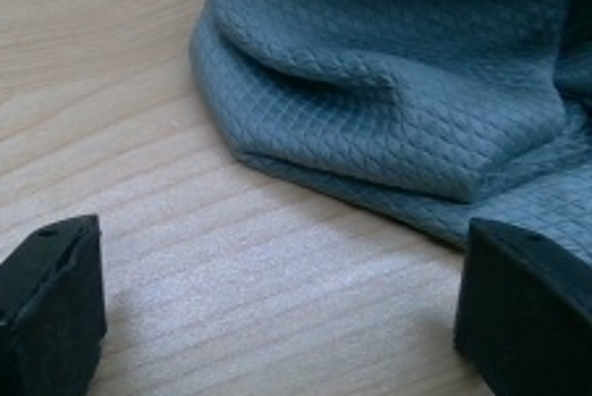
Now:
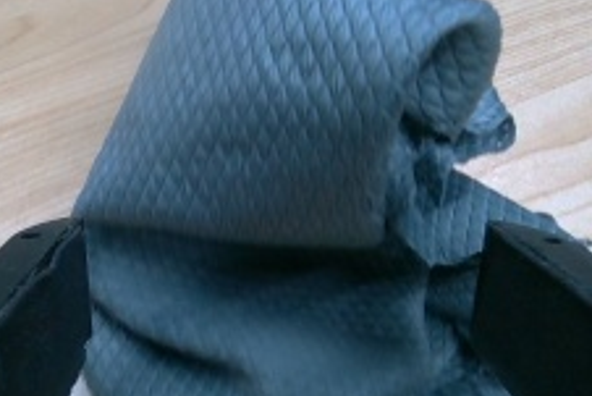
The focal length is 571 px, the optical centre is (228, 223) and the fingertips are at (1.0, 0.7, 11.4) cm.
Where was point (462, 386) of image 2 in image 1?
[587, 155]
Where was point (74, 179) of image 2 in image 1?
out of view
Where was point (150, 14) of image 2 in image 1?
out of view
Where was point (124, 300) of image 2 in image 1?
[262, 34]
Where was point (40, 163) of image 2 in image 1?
out of view
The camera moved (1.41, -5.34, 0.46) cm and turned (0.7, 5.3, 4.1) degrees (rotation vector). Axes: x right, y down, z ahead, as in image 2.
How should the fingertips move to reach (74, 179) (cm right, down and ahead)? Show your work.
In image 1: out of view, so can't triangulate
Depth ≈ 15.1 cm
Right of the camera = (x - centre x) · depth / focal length = (74 - 228) · 15.1 / 571 = -4.1 cm
Down from the camera = (y - centre y) · depth / focal length = (179 - 223) · 15.1 / 571 = -1.2 cm
From the fingertips = (right, down, depth) - fingertips = (-4.1, -1.2, 15.1) - (1.0, 0.7, 11.4) = (-5.1, -1.9, 3.7) cm
Between the fingers? no
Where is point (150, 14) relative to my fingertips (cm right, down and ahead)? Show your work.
In image 1: out of view, so can't triangulate
Depth ≈ 18.6 cm
Right of the camera = (x - centre x) · depth / focal length = (150 - 228) · 18.6 / 571 = -2.5 cm
Down from the camera = (y - centre y) · depth / focal length = (14 - 223) · 18.6 / 571 = -6.8 cm
From the fingertips = (right, down, depth) - fingertips = (-2.5, -6.8, 18.6) - (1.0, 0.7, 11.4) = (-3.5, -7.5, 7.2) cm
Between the fingers? no
